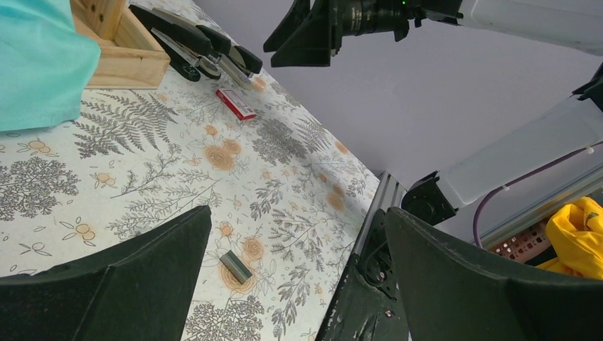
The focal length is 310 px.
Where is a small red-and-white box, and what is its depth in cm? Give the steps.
Position in the image: (235, 103)
Edge pixels: (220, 89), (249, 118)
Size in the image = √((249 − 220)² + (118 − 89)²) = 41 px
Actual size ≈ 7.4 cm
Depth = focal length × actual size / size in the image = 310 × 7.4 / 41 = 56.0 cm
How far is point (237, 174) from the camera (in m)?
0.427
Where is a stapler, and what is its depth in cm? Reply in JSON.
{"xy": [200, 49], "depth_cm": 48.8}
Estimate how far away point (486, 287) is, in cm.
6.9
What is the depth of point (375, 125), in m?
0.781
